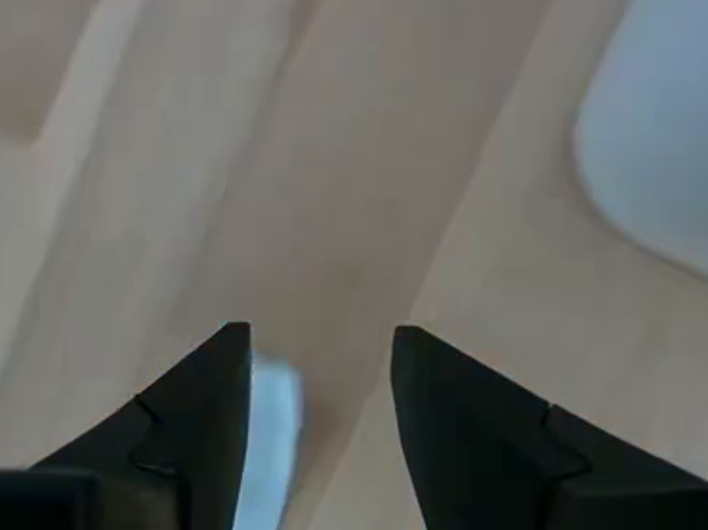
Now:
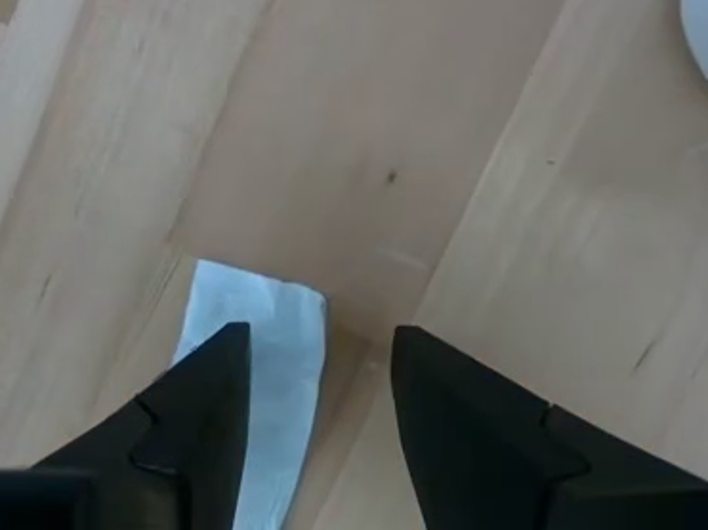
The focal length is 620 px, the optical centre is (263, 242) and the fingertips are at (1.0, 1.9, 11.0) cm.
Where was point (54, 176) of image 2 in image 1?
[74, 266]
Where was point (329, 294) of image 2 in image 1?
[304, 371]
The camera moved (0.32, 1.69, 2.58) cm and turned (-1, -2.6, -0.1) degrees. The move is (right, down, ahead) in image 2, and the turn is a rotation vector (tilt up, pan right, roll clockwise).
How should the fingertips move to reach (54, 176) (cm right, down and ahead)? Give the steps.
Same point in image 1: (74, 266)
Lens distortion: small
Without the rotation = (74, 266) rotated by (1, 2.6, 0.1) degrees = (104, 255)
Disparity in y = 255 - 176 = 79 px
Pixels from centre = 255 - 242 = 13 px
Depth = (focal length × move down - pixels from centre × move ahead) / disparity = (620 × 1.69 - 13 × 2.58) / 79 = (1047.8 - 33.54) / 79 = 1014.26 / 79 = 12.8 cm
Right of the camera = (x - centre x) × depth / focal length = (54 - 263) × 12.8 / 620 = -4.3 cm
Down from the camera = (y - centre y) × depth / focal length = (176 - 242) × 12.8 / 620 = -1.4 cm
From the fingertips = (right, down, depth) - fingertips = (-4.3, -1.4, 12.8) - (1.0, 1.9, 11.0) = (-5.3, -3.3, 1.8) cm
Between the fingers? no
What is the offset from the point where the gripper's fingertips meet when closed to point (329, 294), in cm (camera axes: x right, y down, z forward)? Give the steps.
Same point in image 1: (304, 371)
Lens distortion: small
Without the rotation = (304, 371) rotated by (1, 2.6, 0.1) degrees = (332, 360)
Disparity in y = 360 - 294 = 66 px
Pixels from centre = 360 - 242 = 118 px
Depth = (focal length × move down - pixels from centre × move ahead) / disparity = (620 × 1.69 - 118 × 2.58) / 66 = (1047.8 - 304.44) / 66 = 743.36 / 66 = 11.3 cm
Right of the camera = (x - centre x) × depth / focal length = (329 - 263) × 11.3 / 620 = 1.2 cm
Down from the camera = (y - centre y) × depth / focal length = (294 - 242) × 11.3 / 620 = 0.9 cm
From the fingertips = (right, down, depth) - fingertips = (1.2, 0.9, 11.3) - (1.0, 1.9, 11.0) = (0.2, -1.0, 0.3) cm
Between the fingers? maybe
